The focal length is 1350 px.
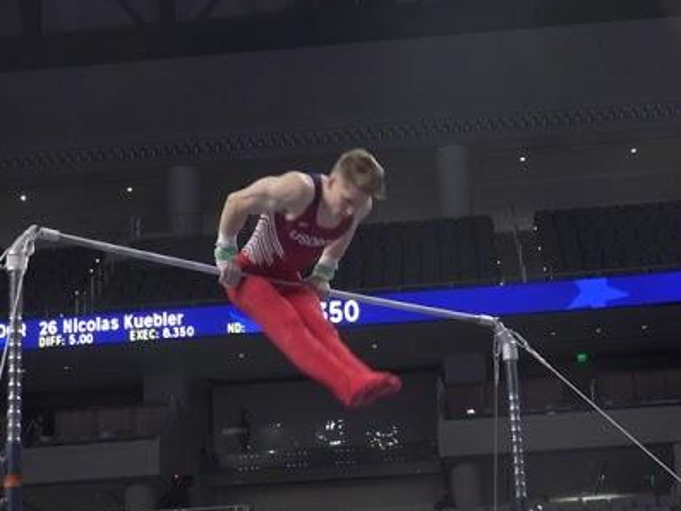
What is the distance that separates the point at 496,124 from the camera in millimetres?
24473

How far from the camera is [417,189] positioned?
26.7 metres

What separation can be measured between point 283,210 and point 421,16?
17.5 metres

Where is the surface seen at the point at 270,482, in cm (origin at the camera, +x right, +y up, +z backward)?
(-134, -434, -2571)

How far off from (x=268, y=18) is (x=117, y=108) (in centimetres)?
325

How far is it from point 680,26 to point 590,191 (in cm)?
396

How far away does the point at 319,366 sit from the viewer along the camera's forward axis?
296 inches

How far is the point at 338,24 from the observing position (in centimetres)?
2460

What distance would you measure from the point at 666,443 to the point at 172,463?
8481 mm

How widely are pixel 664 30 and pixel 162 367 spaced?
428 inches

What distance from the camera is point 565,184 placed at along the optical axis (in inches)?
1053

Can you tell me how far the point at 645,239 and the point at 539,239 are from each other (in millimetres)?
1811

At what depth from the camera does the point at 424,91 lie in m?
24.4

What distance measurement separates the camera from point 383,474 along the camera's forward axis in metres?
25.5

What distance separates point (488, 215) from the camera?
24816 mm

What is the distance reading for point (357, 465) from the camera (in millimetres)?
25171

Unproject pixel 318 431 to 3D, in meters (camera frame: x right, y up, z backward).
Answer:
(-0.43, -3.38, -25.83)

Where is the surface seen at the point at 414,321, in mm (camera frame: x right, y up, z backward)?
(1195, -1070, -21819)
